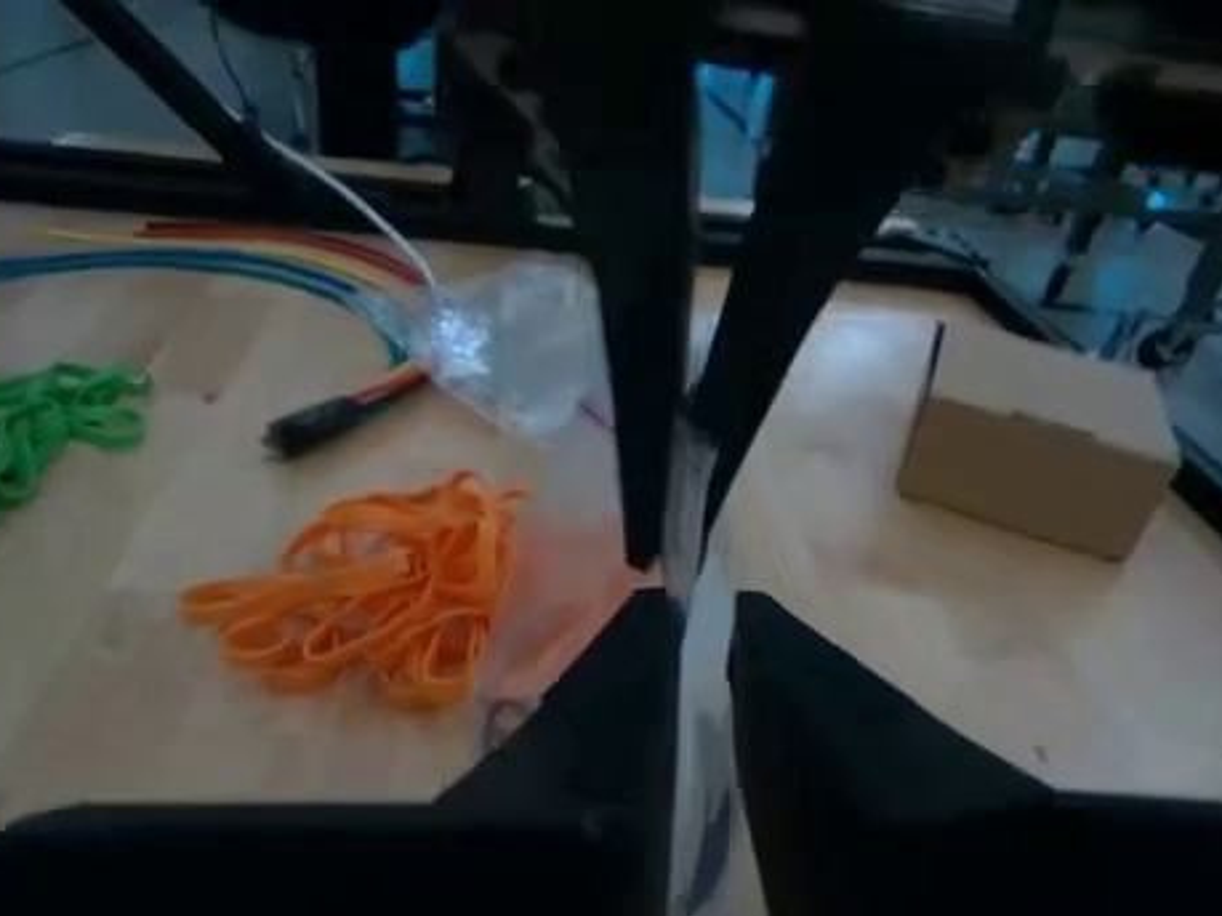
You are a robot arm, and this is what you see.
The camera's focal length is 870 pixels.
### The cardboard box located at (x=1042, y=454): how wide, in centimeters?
10.4 centimeters.

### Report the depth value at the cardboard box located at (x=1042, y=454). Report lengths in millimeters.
368 millimeters.

